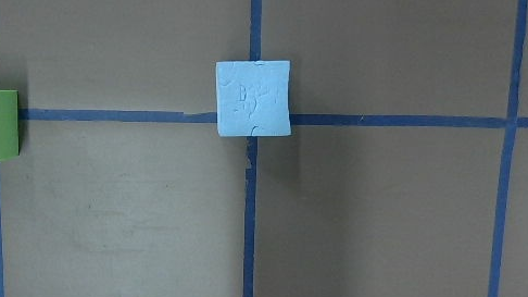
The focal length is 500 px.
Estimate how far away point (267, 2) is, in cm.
44.3
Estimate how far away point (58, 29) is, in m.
0.444
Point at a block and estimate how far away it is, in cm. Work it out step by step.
Position in the image: (252, 86)
Edges: (252, 61), (254, 135)
Size in the image = √((254 − 252)² + (135 − 61)²) = 74 px
Physical size ≈ 5.7 cm
Distance from the camera = focal length × physical size ÷ size in the image = 500 × 5.7 ÷ 74 = 38.5 cm
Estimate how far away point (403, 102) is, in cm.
45.7
